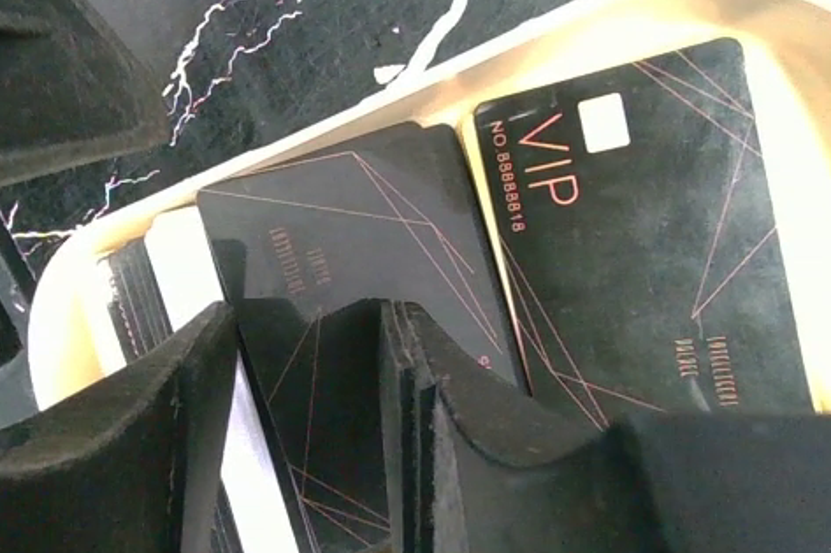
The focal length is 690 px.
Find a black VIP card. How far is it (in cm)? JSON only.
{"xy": [628, 174], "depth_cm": 14.3}
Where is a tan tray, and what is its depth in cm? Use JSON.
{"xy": [826, 60], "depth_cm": 11.8}
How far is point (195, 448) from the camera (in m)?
0.106
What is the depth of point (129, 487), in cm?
7.0
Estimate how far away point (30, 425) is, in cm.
8.0
